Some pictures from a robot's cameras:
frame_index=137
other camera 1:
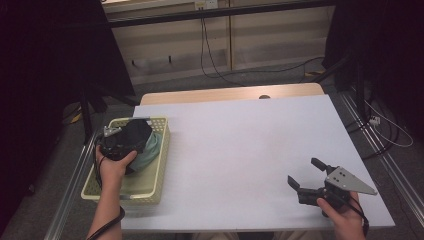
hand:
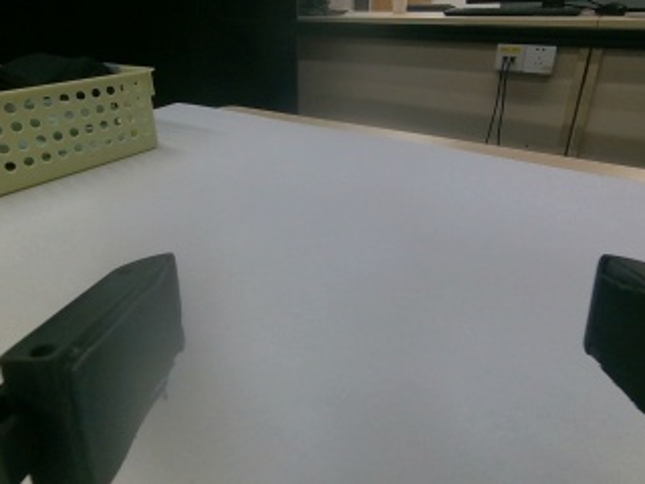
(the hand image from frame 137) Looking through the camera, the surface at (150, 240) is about 0.312 m away.
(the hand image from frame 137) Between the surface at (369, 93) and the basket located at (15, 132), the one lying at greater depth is the surface at (369, 93).
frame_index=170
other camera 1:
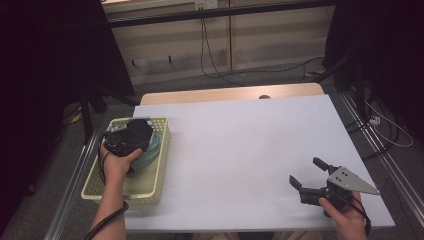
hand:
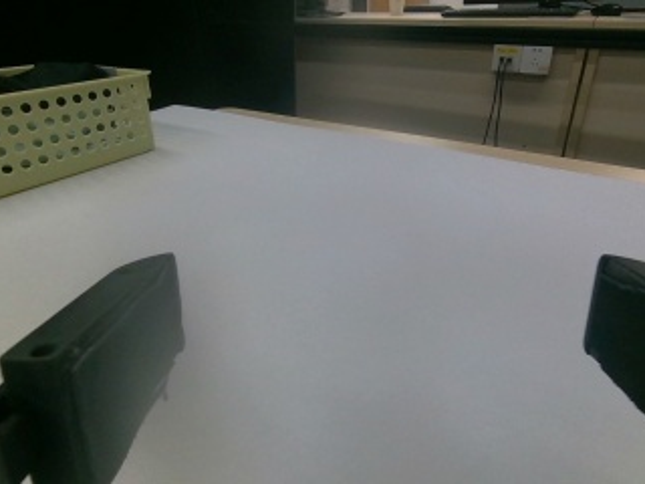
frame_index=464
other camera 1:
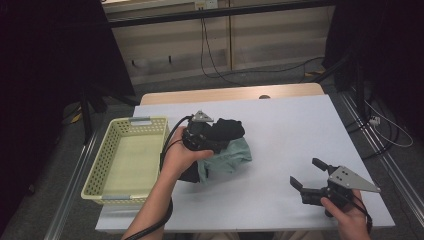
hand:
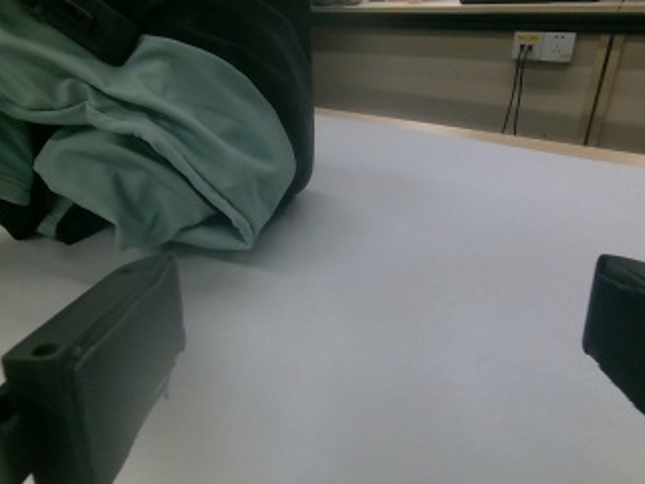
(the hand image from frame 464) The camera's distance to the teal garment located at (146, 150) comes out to 0.219 m.
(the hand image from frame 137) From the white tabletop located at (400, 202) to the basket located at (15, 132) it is 0.333 m.
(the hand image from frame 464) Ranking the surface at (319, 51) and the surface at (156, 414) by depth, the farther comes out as the surface at (319, 51).
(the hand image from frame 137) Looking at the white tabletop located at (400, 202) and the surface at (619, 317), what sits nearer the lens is the surface at (619, 317).
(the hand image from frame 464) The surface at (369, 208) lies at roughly 0.325 m from the camera.
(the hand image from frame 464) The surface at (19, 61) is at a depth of 0.210 m.
